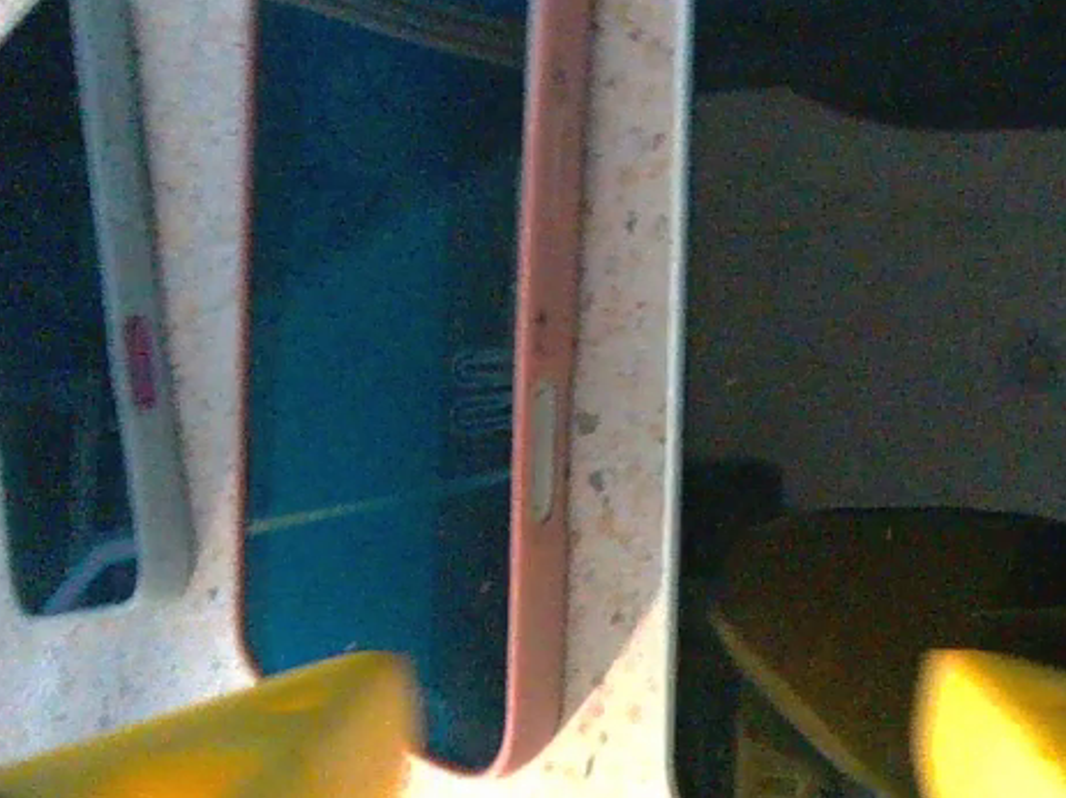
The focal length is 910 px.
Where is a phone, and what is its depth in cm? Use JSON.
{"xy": [100, 529], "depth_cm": 19.9}
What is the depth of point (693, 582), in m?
0.114
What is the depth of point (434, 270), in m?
0.138
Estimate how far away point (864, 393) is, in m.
0.102
